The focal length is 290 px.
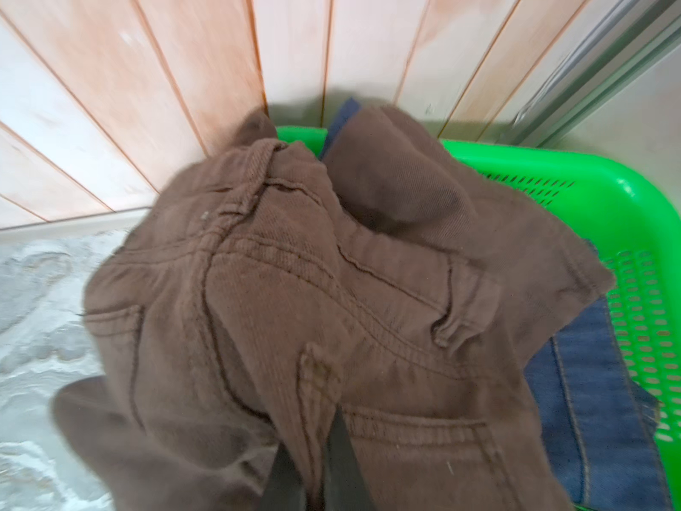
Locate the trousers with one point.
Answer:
(273, 310)

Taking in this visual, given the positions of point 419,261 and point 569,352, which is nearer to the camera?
point 419,261

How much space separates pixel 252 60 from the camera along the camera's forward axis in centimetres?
19.9

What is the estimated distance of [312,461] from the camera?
0.07 m

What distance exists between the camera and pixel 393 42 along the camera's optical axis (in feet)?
0.71

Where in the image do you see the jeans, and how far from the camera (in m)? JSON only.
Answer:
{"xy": [583, 398], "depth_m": 0.218}

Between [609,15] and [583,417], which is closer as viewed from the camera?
[583,417]

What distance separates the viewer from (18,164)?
22.3 cm

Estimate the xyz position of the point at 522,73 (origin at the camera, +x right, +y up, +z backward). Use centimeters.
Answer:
(16.4, 15.6, -27.8)

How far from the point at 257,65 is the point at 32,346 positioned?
32.7 cm

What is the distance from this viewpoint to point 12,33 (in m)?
0.14

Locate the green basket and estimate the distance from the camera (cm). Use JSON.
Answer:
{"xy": [636, 212], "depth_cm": 26.0}

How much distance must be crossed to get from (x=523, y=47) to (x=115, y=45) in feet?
1.00

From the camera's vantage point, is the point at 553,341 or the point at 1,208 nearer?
the point at 553,341

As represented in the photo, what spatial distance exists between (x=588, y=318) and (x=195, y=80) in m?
0.34

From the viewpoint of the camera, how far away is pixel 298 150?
14.0 cm

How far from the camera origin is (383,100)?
0.26 metres

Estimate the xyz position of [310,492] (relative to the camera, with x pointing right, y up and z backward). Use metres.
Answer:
(-0.007, -0.049, -0.063)

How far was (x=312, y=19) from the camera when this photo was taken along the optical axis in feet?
0.61

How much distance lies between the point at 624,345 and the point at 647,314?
0.03 m
